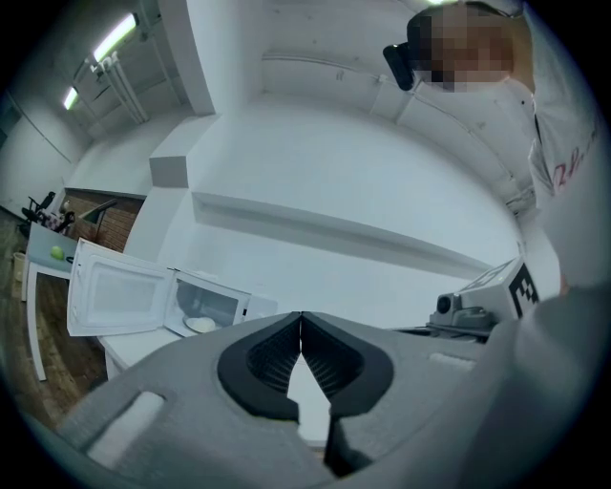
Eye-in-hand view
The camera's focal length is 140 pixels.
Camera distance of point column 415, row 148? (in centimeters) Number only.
118.0

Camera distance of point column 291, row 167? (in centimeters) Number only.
89.1

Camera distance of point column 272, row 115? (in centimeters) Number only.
110.7

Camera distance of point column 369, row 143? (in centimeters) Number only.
107.5

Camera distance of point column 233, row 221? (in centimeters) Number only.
91.5

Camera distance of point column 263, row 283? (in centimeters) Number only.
80.5

